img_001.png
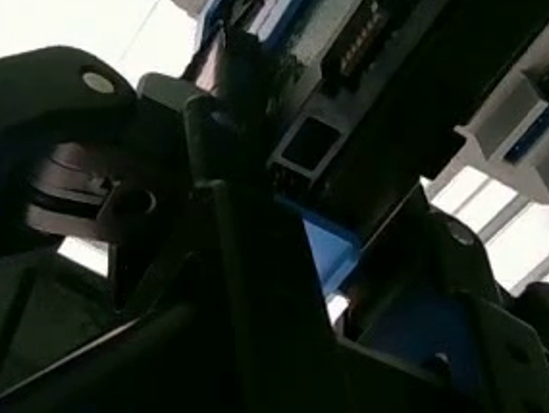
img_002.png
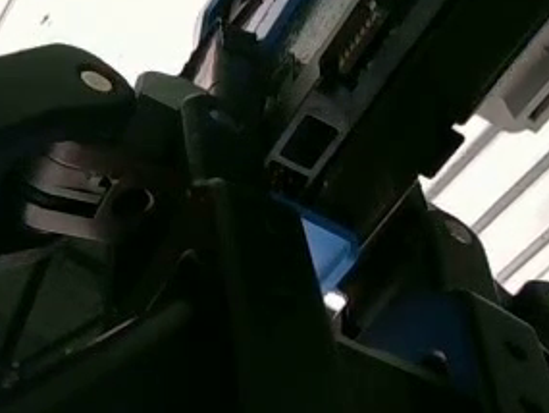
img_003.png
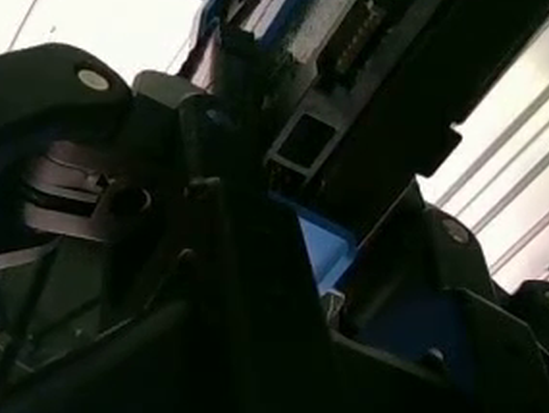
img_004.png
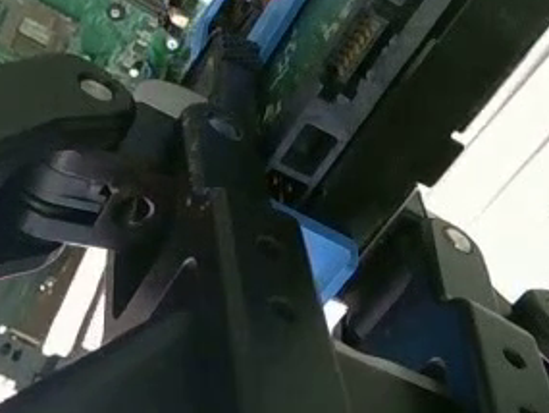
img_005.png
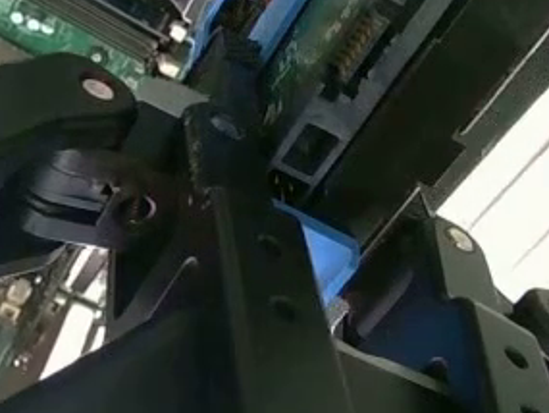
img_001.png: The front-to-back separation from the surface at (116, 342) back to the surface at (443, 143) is 4 centimetres.
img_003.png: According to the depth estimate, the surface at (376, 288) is 13 centimetres from the camera.
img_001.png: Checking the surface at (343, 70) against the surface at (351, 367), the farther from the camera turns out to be the surface at (343, 70).
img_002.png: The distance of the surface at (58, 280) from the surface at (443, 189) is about 121 centimetres.
